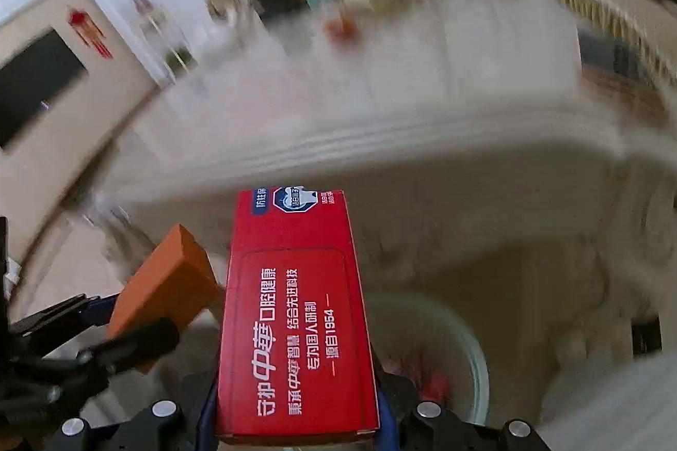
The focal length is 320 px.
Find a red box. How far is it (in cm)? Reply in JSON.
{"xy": [296, 380], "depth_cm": 8.9}
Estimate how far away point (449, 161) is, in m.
0.158
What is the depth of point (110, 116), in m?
2.744
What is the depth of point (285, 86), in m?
0.278
